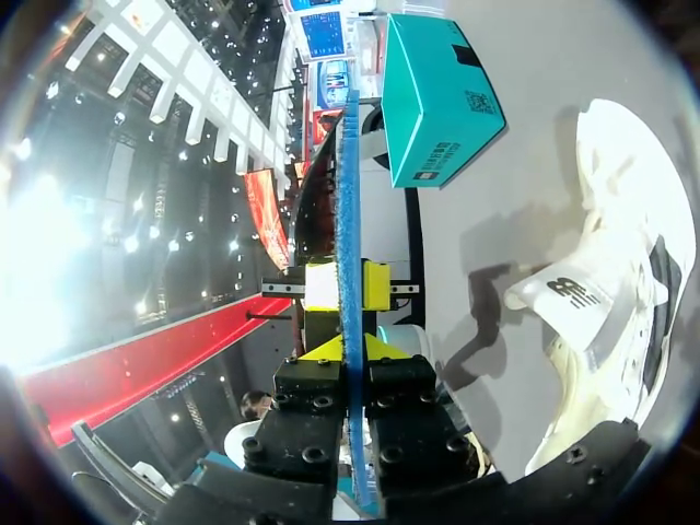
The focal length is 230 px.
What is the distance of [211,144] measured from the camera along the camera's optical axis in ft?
16.897

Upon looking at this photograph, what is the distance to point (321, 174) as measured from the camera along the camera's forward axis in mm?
2638

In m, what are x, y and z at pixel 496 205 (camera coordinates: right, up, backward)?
(0.242, 0.080, -0.341)

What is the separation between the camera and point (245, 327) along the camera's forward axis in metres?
6.210

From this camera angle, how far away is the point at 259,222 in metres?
6.453

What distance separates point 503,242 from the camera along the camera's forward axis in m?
0.327

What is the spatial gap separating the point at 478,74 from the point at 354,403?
0.444 m

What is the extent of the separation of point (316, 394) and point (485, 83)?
17.08 inches

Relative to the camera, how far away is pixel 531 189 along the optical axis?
0.239 metres

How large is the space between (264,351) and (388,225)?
6.110m

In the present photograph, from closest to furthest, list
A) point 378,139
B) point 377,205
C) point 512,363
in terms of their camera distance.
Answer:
point 512,363 → point 378,139 → point 377,205

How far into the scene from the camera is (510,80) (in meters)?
0.208

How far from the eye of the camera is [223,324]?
5419 mm

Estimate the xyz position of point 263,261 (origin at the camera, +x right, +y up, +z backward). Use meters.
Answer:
(-2.872, -0.319, -6.866)

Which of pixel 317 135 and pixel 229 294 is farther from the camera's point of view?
pixel 317 135

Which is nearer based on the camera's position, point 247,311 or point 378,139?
point 378,139

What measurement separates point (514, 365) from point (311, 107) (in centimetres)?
820.3

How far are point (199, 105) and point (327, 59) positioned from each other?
4259 millimetres

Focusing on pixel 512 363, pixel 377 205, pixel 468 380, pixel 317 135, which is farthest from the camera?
pixel 317 135

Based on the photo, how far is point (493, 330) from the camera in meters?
0.359

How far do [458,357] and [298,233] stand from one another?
2.317 m

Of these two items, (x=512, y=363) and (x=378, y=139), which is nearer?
(x=512, y=363)

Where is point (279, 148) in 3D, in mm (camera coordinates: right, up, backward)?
(-2559, 3506, -7034)
